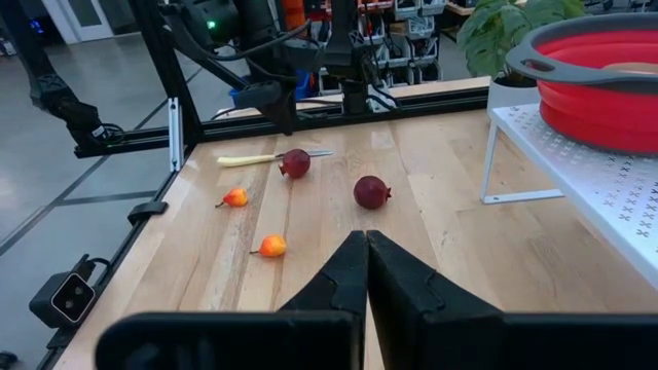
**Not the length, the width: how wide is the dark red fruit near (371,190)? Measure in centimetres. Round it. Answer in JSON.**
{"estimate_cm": 5}

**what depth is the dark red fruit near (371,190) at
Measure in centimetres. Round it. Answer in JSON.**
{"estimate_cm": 46}

